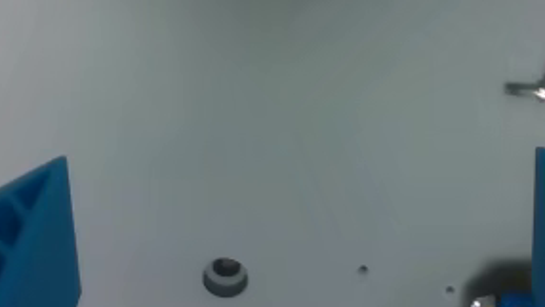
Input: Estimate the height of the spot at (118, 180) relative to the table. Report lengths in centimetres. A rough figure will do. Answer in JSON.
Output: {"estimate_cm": 0}
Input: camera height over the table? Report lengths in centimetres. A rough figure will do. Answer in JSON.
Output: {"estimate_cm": 41}
